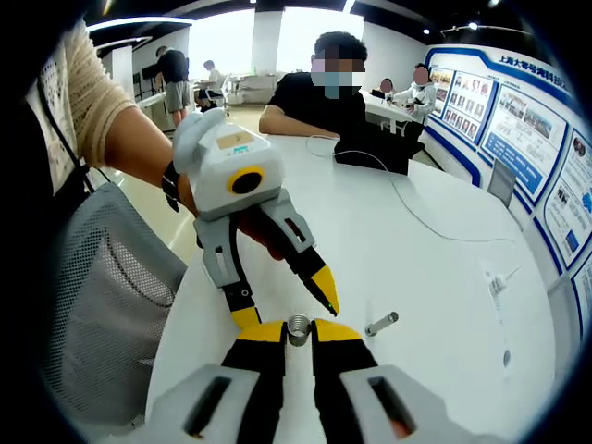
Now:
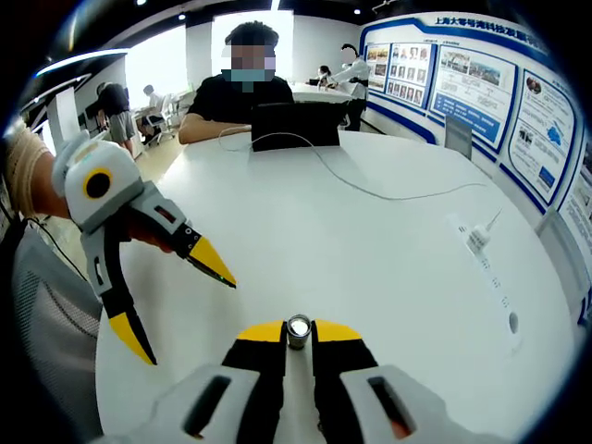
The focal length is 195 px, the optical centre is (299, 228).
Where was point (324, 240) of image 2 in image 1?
[395, 258]
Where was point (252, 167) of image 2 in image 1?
[333, 177]
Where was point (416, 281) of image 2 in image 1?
[449, 305]
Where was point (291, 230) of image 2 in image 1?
[373, 245]
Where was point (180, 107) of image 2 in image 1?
[240, 88]
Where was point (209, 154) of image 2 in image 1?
[293, 153]
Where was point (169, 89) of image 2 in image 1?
[231, 68]
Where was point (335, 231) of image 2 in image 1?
[403, 254]
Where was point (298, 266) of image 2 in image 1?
[377, 275]
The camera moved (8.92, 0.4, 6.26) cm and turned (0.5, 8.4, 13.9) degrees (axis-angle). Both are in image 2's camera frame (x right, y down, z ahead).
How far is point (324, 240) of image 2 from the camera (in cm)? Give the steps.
In image 1: (395, 258)
Lens distortion: too large to triangulate
Depth by eye ≈ 24.6 cm
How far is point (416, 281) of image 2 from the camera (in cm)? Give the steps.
In image 1: (449, 305)
Lens distortion: too large to triangulate
Depth by eye ≈ 20.3 cm
